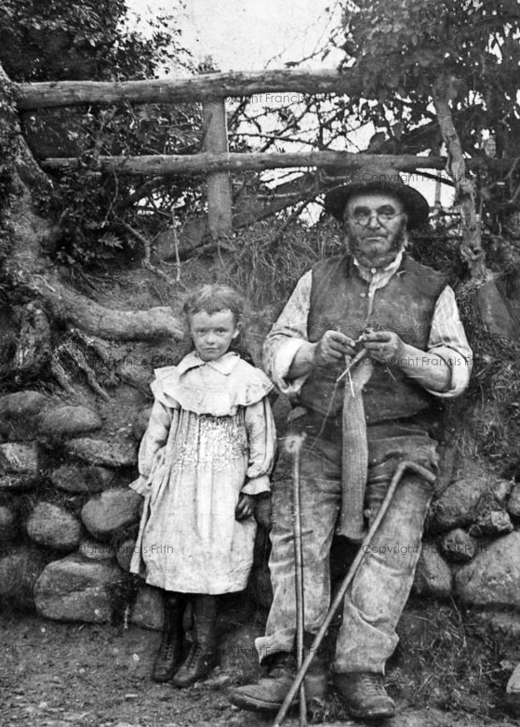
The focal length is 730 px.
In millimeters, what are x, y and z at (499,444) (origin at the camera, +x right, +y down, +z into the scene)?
(1400, 477, 4254)

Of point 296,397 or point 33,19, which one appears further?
point 33,19

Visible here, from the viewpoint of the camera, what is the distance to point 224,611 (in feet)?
13.1

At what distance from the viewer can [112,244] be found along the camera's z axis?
555 cm

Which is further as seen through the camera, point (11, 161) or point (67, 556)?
point (11, 161)

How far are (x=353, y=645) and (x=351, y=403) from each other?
1188 millimetres

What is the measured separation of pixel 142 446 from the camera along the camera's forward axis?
4070 millimetres

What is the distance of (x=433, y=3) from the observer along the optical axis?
482 centimetres

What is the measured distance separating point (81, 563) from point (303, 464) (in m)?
1.44

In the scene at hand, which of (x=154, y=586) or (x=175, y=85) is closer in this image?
(x=154, y=586)

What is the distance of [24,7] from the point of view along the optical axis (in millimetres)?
5750

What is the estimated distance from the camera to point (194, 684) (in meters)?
3.73

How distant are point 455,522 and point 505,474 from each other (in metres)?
0.48

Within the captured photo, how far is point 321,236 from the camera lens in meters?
5.50

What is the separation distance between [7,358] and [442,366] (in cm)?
290

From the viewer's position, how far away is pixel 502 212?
5147mm

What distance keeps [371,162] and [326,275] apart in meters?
1.53

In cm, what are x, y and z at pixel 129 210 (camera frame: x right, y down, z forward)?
(-103, -121, 577)

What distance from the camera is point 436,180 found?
5363 millimetres

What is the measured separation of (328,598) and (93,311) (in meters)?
2.66

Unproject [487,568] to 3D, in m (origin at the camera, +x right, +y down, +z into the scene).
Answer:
(1.19, 1.07, 3.79)
